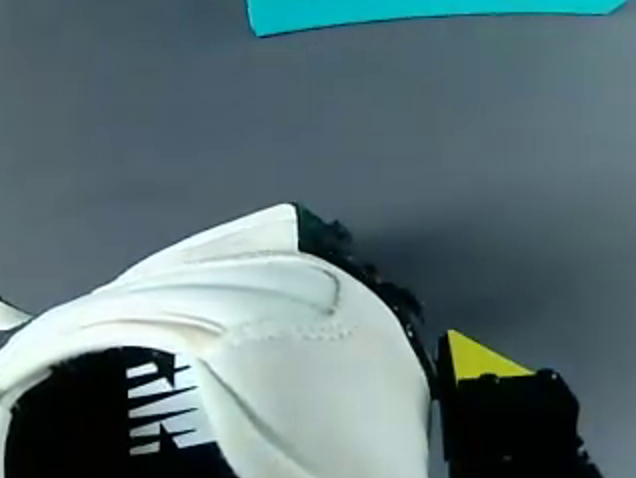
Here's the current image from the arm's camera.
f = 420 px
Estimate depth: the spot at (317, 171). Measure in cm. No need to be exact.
The camera is 31 centimetres from the spot at (317, 171).

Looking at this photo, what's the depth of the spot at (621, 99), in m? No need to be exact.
Depth: 0.34 metres.

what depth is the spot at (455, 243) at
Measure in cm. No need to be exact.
32 centimetres from the camera.

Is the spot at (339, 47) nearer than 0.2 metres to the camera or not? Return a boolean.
False

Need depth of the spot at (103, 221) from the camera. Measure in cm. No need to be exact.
That's 29 centimetres.

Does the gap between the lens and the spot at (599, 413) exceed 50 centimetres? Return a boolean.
False

